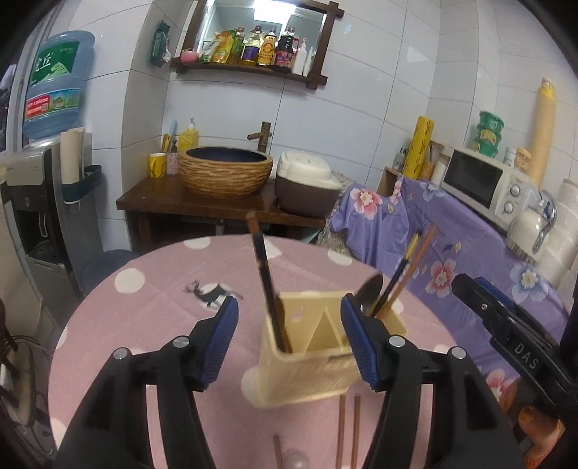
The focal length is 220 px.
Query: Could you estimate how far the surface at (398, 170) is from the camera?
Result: around 1144 mm
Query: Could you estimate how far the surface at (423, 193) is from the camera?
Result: around 894 mm
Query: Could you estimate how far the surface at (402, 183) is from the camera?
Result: around 1028 mm
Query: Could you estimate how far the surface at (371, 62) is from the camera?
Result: around 848 mm
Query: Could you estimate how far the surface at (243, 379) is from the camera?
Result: around 259 mm
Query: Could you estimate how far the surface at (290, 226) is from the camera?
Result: around 811 mm
